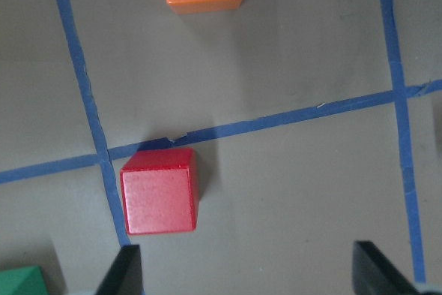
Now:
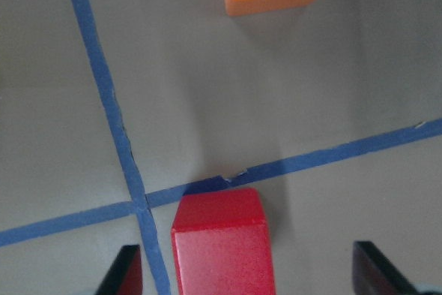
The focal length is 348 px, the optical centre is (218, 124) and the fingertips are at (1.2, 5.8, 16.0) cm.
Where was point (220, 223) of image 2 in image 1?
[156, 167]
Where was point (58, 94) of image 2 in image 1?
[42, 68]
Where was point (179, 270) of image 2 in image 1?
[125, 201]
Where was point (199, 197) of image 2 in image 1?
[148, 152]
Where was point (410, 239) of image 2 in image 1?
[311, 193]
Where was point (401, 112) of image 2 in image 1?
[306, 95]
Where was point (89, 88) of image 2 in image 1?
[66, 64]
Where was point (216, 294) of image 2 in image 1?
[151, 220]
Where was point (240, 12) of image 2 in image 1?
[181, 12]
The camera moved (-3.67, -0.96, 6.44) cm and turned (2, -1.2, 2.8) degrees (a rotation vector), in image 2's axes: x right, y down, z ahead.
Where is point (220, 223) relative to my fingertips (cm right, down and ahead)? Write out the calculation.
In image 1: (156, 167)
Lens distortion: small
Corrected for the turn = (156, 167) rotated by (-2, 1.2, -2.8) degrees = (166, 182)
Parallax in x = 166 - 220 = -54 px
Pixels from centre = 166 - 218 = -52 px
Depth = (focal length × move right - pixels from centre × move ahead) / parallax = (348 × (-3.67) - (-52) × 6.44) / (-54) = (-1277.16 - (-334.88)) / (-54) = -942.28 / (-54) = 17.4 cm
Right of the camera = (x - centre x) × depth / focal length = (220 - 218) × 17.4 / 348 = 0.1 cm
Down from the camera = (y - centre y) × depth / focal length = (223 - 124) × 17.4 / 348 = 5.0 cm
From the fingertips = (right, down, depth) - fingertips = (0.1, 5.0, 17.4) - (1.2, 5.8, 16.0) = (-1.1, -0.8, 1.4) cm
Between the fingers? no
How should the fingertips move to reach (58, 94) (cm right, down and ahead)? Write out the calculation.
In image 1: (42, 68)
Lens distortion: small
Corrected for the turn = (42, 68) rotated by (-2, 1.2, -2.8) degrees = (50, 89)
Parallax in x = 50 - 58 = -8 px, too small to triangulate
Depth ≈ 21.2 cm
Right of the camera = (x - centre x) × depth / focal length = (58 - 218) × 21.2 / 348 = -9.7 cm
Down from the camera = (y - centre y) × depth / focal length = (94 - 124) × 21.2 / 348 = -1.8 cm
From the fingertips = (right, down, depth) - fingertips = (-9.7, -1.8, 21.2) - (1.2, 5.8, 16.0) = (-10.9, -7.6, 5.2) cm
Between the fingers? no
